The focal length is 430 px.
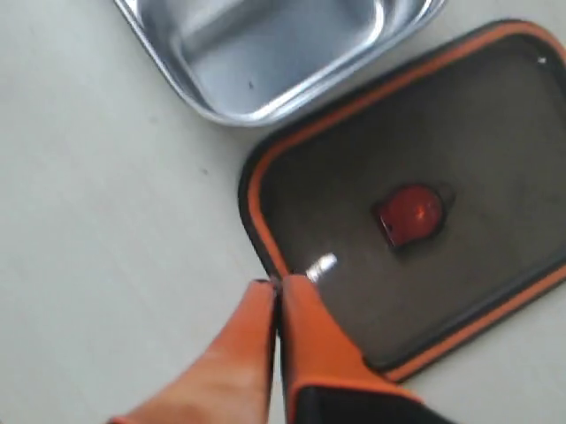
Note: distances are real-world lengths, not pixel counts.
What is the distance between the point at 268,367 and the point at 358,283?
189mm

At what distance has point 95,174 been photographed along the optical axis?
0.246m

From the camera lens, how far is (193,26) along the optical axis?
245 millimetres

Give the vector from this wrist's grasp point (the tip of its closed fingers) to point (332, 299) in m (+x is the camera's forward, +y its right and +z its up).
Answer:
(0.135, 0.030, -0.030)

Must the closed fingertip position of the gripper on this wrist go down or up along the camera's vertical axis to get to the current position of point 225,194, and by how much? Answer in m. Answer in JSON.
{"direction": "up", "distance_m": 0.031}

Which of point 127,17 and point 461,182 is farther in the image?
point 461,182

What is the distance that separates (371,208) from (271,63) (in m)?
0.104

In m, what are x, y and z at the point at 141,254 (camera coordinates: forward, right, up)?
(0.248, -0.079, -0.035)

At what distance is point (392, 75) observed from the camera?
0.257m

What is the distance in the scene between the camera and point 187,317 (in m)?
0.249

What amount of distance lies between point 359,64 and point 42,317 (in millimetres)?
214

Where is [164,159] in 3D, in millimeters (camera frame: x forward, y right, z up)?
(250, -67, 20)

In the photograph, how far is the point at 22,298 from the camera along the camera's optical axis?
241mm

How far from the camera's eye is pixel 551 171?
27.3 cm

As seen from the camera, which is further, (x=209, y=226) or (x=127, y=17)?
(x=209, y=226)

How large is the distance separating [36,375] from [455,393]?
238 millimetres

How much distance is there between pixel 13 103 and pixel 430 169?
24.1 cm

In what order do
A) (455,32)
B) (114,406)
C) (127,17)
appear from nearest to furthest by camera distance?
1. (127,17)
2. (114,406)
3. (455,32)

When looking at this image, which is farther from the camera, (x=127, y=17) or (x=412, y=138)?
(x=412, y=138)

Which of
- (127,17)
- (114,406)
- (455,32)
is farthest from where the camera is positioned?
(455,32)

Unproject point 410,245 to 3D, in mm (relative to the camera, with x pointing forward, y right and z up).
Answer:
(259, 76, -31)

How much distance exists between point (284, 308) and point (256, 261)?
15.4 centimetres

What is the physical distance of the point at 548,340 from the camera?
268 mm

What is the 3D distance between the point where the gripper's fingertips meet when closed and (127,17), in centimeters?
13.9

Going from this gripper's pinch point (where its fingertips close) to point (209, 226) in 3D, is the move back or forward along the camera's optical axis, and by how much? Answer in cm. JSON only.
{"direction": "forward", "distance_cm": 13.1}

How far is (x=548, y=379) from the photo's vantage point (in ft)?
0.874

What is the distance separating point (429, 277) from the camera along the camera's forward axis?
0.856ft
